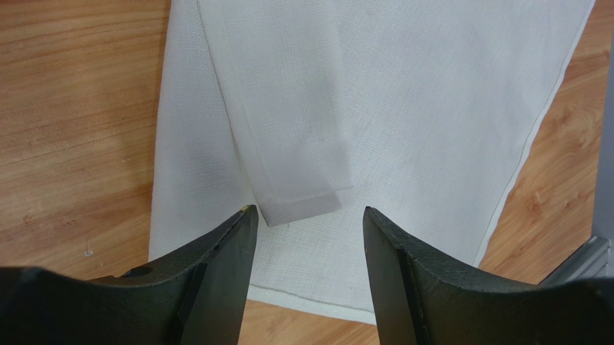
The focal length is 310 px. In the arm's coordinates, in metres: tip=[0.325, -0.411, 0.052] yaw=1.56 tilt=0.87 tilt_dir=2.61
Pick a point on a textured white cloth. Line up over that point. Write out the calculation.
Textured white cloth: at (438, 71)
Spot straight below the gripper: (282, 201)
Offset right in the image ≈ 0.126 m
Offset up in the image ≈ 0.084 m
Image right, in the arm's axes = (cos(yaw), sin(yaw)) = (cos(1.56), sin(1.56)) = (0.011, 1.000)
Image up, in the arm's axes = (-sin(yaw), cos(yaw)) = (-1.000, 0.011)
Move = offset right × image right + offset up × image up = 0.126 × (0.011, 1.000) + 0.084 × (-1.000, 0.011) = (-0.083, 0.127) m
New position = tip + move = (0.325, -0.411) + (-0.083, 0.127) = (0.242, -0.284) m
Distance to move = √((-0.083)² + 0.127²) = 0.152 m
Already lined up (within 0.02 m)? 0.152 ≥ 0.02, so no
